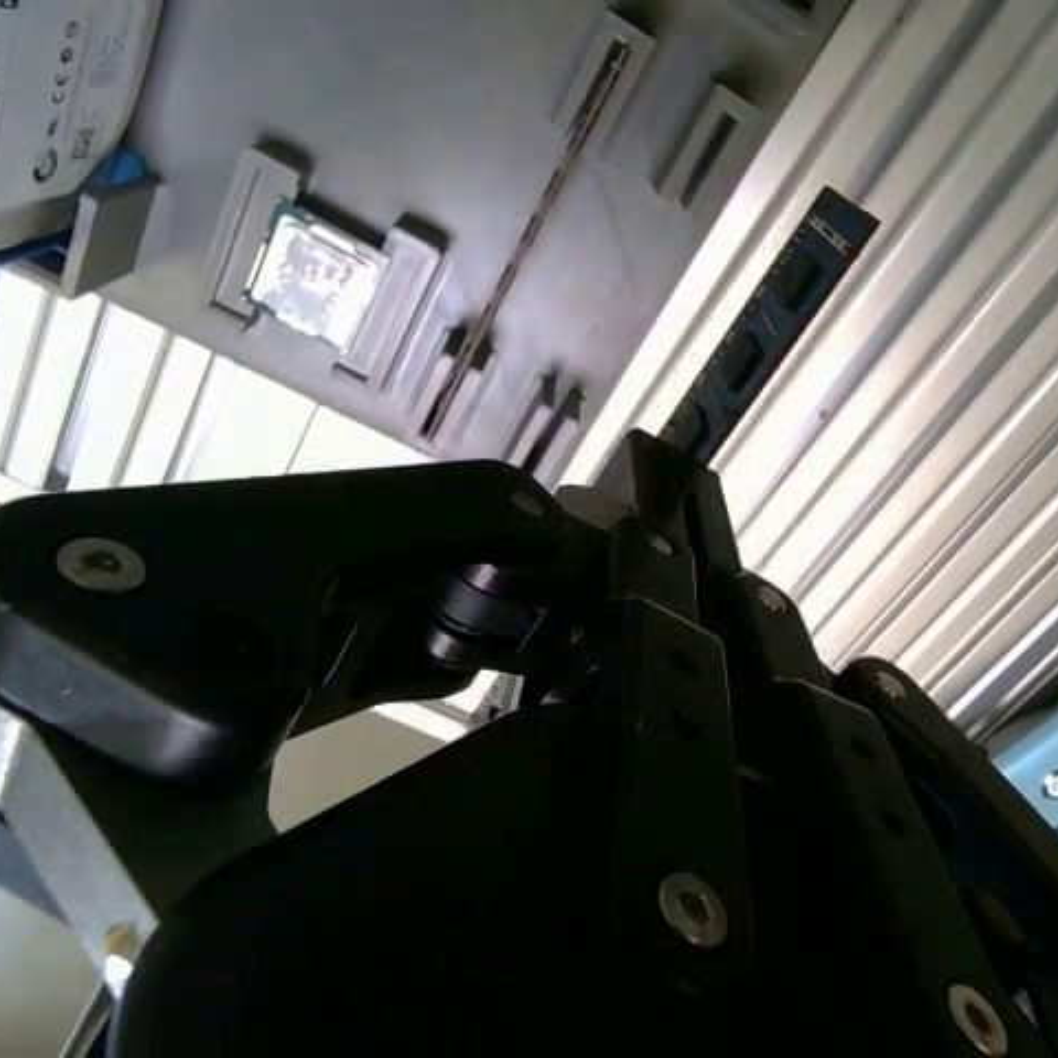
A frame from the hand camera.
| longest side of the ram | 5 centimetres. |
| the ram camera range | 14 centimetres. |
